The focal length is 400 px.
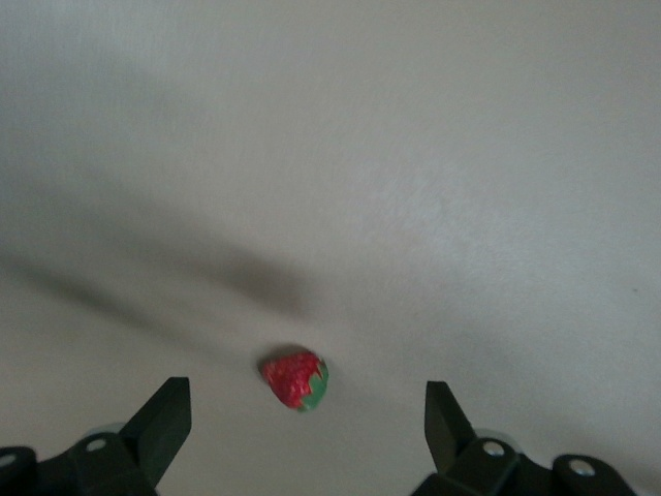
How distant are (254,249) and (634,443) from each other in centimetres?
32.0

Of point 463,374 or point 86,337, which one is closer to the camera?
point 86,337

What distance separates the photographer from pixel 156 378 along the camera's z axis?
0.22 meters

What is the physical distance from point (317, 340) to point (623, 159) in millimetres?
219

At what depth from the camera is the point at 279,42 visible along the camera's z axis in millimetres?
196

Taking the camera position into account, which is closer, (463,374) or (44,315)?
(44,315)

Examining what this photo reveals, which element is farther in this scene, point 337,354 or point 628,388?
point 628,388

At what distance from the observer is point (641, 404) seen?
29.4cm

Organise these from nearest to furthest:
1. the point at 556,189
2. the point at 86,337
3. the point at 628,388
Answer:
the point at 86,337 → the point at 556,189 → the point at 628,388

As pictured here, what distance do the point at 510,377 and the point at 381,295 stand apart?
0.368ft

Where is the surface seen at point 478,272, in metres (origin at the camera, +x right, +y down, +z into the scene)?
(0.089, 0.012, 0.245)

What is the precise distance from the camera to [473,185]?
0.23 meters

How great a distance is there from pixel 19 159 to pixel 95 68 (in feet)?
0.18

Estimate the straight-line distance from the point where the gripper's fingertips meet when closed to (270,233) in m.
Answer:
0.09

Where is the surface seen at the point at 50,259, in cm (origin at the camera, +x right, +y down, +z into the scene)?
(-14.2, 0.4, 19.8)

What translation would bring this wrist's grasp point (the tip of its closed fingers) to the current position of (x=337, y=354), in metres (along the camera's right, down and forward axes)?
(0.012, -0.001, 0.075)

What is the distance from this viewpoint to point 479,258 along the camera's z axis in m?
0.24

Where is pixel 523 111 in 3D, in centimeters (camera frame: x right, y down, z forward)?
(10.8, -8.1, 22.7)

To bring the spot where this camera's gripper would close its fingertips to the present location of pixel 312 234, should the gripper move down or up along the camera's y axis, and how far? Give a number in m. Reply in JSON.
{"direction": "up", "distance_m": 0.072}

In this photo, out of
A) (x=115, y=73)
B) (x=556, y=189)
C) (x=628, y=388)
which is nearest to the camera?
(x=115, y=73)

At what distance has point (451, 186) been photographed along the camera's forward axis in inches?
9.03

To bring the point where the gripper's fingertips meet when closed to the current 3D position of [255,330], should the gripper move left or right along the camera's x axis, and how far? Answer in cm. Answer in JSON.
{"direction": "left", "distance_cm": 3.4}

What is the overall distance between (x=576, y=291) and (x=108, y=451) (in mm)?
271

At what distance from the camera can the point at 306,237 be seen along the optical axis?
8.67 inches

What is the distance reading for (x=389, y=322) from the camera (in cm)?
24.1

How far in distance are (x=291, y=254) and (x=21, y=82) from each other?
148 millimetres

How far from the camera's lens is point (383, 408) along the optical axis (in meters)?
0.25
